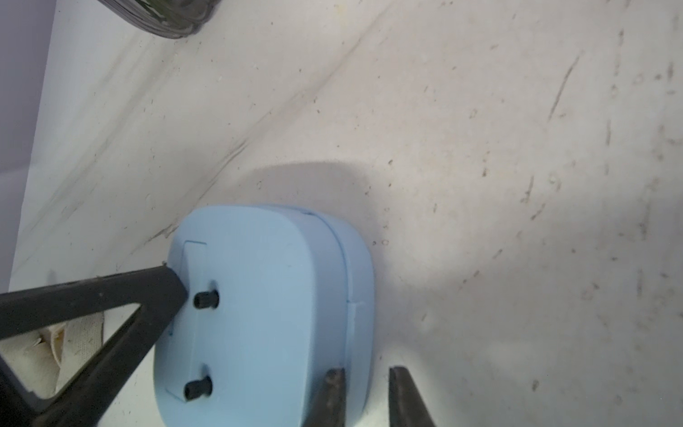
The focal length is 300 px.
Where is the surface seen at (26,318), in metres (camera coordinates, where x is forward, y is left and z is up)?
(0.100, 0.095, -0.030)

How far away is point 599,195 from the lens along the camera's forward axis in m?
0.086

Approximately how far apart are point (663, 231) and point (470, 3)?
0.097 m

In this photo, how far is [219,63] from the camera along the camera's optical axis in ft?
0.680

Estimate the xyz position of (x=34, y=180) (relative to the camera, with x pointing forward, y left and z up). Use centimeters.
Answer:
(42.4, 39.7, 4.0)

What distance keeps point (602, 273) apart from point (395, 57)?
0.106m

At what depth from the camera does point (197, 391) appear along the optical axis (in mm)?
114

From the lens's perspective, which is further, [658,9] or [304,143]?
[304,143]

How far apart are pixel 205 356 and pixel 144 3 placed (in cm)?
21.0

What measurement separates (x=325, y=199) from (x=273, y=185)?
36 millimetres

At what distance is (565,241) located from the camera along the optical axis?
0.089 meters

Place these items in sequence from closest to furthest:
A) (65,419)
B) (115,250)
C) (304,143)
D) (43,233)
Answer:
(65,419) → (304,143) → (115,250) → (43,233)

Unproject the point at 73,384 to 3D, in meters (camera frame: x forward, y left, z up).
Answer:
(0.118, 0.096, -0.058)

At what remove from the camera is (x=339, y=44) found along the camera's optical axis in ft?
0.487

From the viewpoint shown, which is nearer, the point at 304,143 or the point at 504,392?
the point at 504,392

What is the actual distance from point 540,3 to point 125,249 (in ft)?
0.980

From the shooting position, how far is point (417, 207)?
0.385 feet

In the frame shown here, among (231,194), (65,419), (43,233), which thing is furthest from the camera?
(43,233)

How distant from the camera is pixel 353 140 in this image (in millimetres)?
137

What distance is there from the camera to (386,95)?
0.130 metres

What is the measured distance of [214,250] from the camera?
0.403 ft

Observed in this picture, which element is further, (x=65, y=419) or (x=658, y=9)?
(x=65, y=419)

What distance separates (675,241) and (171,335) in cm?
17.6
